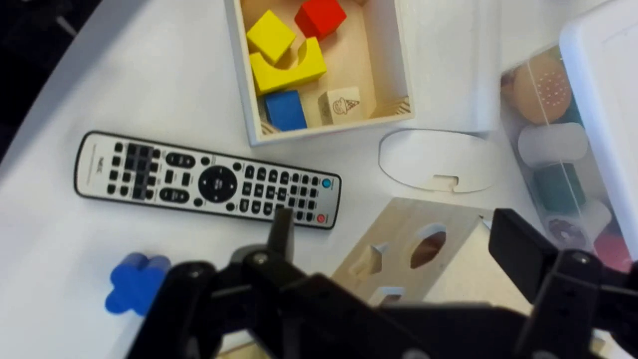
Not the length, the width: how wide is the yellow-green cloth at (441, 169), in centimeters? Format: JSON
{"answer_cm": null}

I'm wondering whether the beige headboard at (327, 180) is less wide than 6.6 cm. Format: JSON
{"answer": null}

Point to the remote. Format: JSON
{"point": [209, 175]}

